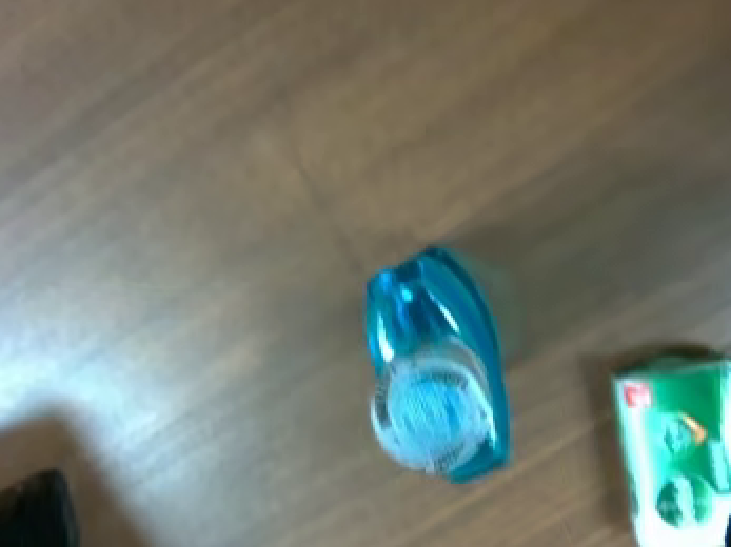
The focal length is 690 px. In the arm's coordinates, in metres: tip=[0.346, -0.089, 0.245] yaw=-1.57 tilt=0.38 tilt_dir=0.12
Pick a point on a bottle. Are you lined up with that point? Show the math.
Bottle: pixel (464, 432)
Where the gripper would land: (446, 296)
Gap right in the image ≈ 0.009 m
Gap up in the image ≈ -0.030 m
Image right, in the arm's axes = (cos(yaw), sin(yaw)) = (cos(-1.57), sin(-1.57)) = (0.001, -1.000)
Image up, in the arm's axes = (-sin(yaw), cos(yaw)) = (1.000, 0.001)
Move = gap right × image right + gap up × image up = 0.009 × (0.001, -1.000) + (-0.030) × (1.000, 0.001) = (-0.030, -0.009) m
Goal = tip + move = (0.346, -0.089) + (-0.030, -0.009) = (0.316, -0.098) m
Distance to move = √((-0.030)² + (-0.009)²) = 0.031 m
Lined up (within 0.02 m)? 0.031 ≥ 0.02, so no
